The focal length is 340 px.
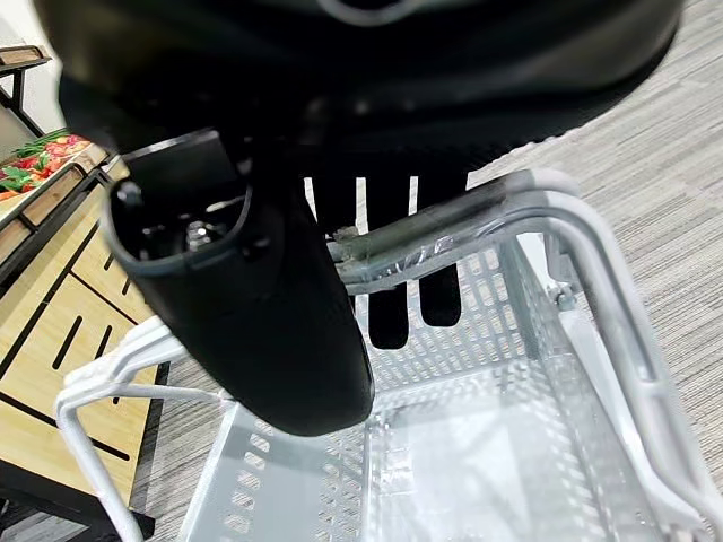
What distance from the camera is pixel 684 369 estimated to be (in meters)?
0.624

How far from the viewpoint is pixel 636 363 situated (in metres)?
0.078

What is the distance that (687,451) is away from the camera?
78 mm

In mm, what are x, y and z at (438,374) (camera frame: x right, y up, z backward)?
(85, -102, -372)

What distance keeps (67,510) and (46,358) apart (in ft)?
1.139

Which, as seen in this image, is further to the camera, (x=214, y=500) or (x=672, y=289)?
(x=672, y=289)

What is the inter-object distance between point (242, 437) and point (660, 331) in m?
0.820

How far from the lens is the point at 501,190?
81mm

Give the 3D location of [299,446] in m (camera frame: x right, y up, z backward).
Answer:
(-0.051, -0.140, -0.288)

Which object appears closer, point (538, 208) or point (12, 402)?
point (538, 208)

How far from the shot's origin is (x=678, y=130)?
3.570 feet

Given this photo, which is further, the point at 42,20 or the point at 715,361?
the point at 715,361

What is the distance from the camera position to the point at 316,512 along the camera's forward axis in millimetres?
275

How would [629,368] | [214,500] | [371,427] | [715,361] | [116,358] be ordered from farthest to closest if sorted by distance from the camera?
[715,361]
[371,427]
[214,500]
[116,358]
[629,368]

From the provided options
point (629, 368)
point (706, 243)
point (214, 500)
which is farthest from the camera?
point (706, 243)

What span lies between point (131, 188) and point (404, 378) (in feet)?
1.203

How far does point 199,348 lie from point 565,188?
85 mm

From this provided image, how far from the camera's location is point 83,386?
6.25 inches

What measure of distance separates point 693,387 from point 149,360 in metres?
0.835

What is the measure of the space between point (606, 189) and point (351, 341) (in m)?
1.258

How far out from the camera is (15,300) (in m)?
0.801

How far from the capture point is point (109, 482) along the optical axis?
0.580 ft

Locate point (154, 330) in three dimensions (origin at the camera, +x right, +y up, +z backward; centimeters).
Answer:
(-8.1, -1.9, -13.5)
